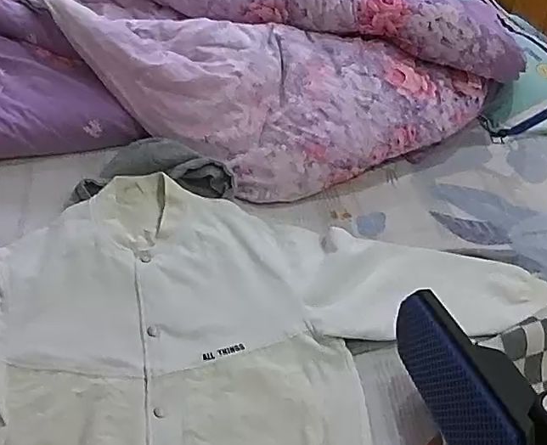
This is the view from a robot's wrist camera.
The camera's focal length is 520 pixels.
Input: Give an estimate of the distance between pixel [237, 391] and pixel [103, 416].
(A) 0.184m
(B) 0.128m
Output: A
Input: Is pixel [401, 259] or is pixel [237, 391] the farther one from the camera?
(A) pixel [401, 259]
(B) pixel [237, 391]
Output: A
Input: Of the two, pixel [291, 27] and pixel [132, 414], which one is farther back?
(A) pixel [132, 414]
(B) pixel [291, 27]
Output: B
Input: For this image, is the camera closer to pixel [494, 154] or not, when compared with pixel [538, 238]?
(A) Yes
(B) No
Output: B
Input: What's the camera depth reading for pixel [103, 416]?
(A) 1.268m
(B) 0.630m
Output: B
